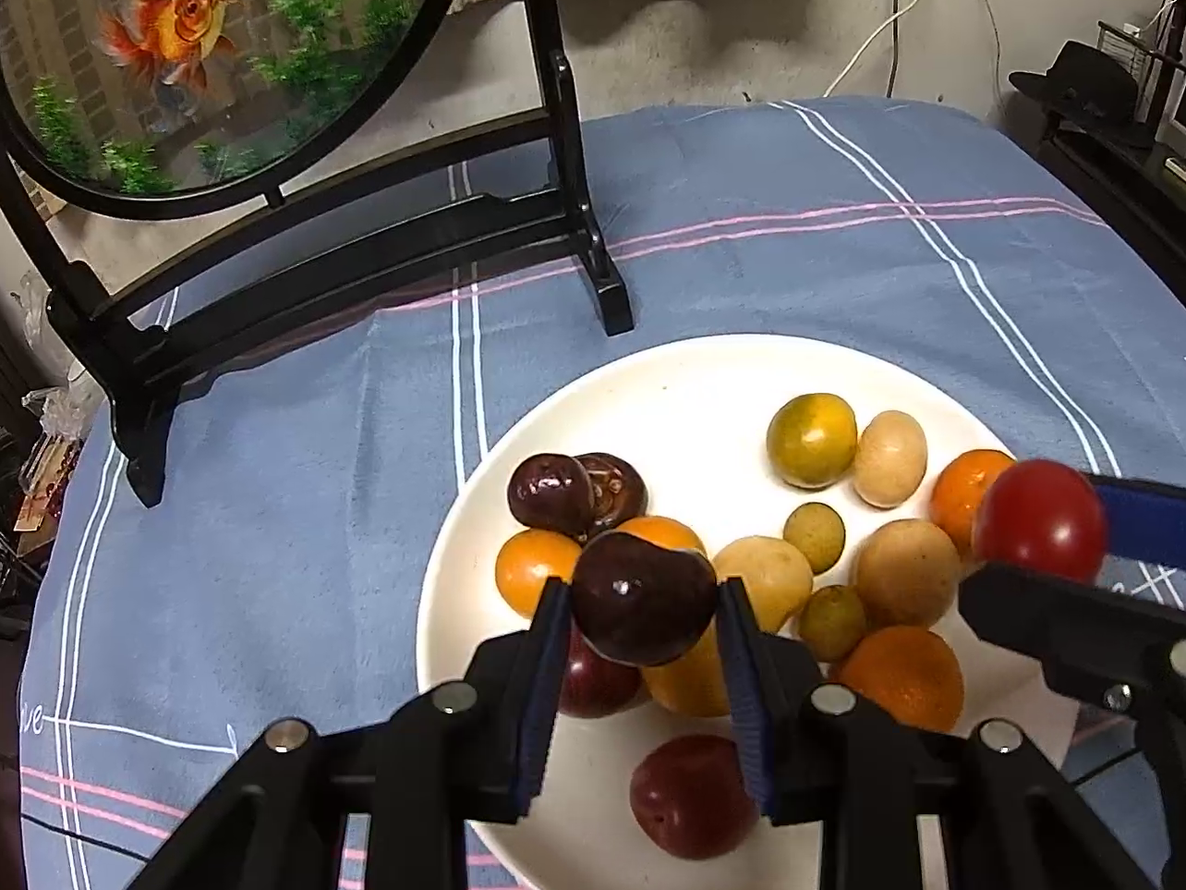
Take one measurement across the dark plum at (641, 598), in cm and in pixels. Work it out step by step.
Real size ≈ 2.7 cm
Endpoints: (623, 665), (657, 544)
Size in the image = √((657 - 623)² + (665 - 544)²) = 126 px
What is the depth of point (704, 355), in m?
0.255
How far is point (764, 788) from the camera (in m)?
0.067
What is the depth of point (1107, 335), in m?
0.267
